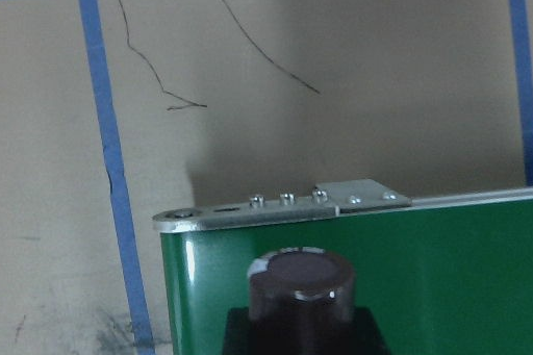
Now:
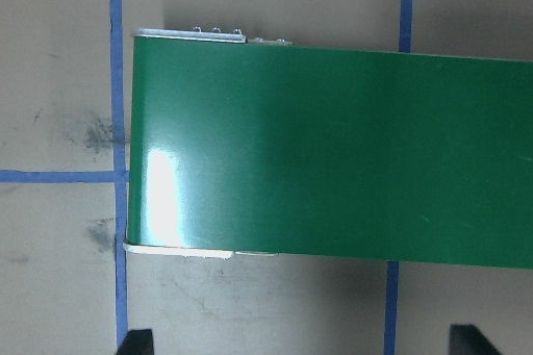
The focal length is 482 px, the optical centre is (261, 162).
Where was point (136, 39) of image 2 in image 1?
[166, 235]
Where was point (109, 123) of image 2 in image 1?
[128, 320]
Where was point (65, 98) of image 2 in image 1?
[56, 296]
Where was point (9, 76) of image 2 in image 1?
out of view
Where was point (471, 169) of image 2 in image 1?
out of view
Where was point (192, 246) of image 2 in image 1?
out of view
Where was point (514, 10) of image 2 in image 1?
out of view
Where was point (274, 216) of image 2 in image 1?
out of view
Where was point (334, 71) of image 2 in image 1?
[483, 236]
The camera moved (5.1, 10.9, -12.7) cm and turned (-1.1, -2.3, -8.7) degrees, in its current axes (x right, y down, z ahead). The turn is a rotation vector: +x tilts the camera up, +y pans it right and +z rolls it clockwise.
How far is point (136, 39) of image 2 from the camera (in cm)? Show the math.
In image 1: (166, 235)
Lens distortion: small
Without the rotation = (166, 235) rotated by (1.1, 2.3, 8.7) degrees = (177, 212)
Parallax in y = 212 - 39 = 173 px
Pixels from centre = 212 - 162 = 50 px
Depth = (focal length * move down - pixels from centre * move ahead) / parallax = (482 * 10.9 - 50 * (-12.7)) / 173 = (5253.8 - (-635)) / 173 = 5888.8 / 173 = 34.0 cm
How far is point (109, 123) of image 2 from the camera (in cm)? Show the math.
In image 1: (128, 320)
Lens distortion: small
Without the rotation = (128, 320) rotated by (1.1, 2.3, 8.7) degrees = (128, 288)
Parallax in y = 288 - 123 = 165 px
Pixels from centre = 288 - 162 = 126 px
Depth = (focal length * move down - pixels from centre * move ahead) / parallax = (482 * 10.9 - 126 * (-12.7)) / 165 = (5253.8 - (-1600.2)) / 165 = 6854 / 165 = 41.5 cm
